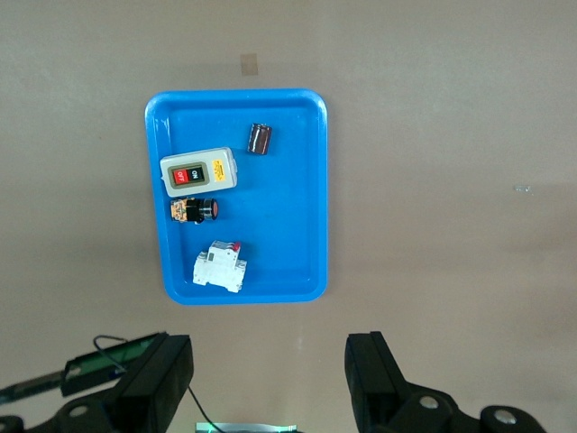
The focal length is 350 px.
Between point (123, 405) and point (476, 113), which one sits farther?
point (476, 113)

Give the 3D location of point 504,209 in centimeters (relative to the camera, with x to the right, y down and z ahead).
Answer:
(35.3, -1.8, 57.4)

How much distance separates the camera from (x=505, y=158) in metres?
0.553

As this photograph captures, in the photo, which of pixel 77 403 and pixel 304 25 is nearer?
pixel 77 403

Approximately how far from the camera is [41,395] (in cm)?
64.1

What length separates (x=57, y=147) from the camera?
1.749 ft

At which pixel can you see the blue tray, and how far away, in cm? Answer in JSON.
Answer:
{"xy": [307, 181], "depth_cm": 55.6}

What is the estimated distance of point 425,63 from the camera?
0.516m

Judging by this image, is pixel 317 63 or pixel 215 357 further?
pixel 215 357

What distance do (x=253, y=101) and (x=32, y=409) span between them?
2.272 ft

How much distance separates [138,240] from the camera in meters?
0.573

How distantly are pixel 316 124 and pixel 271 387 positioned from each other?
47.8 centimetres

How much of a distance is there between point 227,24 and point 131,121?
0.202m

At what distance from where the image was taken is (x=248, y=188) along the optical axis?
0.556 metres

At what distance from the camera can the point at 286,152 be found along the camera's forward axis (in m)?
0.543

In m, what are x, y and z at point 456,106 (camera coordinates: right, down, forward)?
(0.253, -0.174, 0.532)

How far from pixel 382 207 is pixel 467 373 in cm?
36.7

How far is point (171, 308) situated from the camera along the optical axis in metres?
0.604
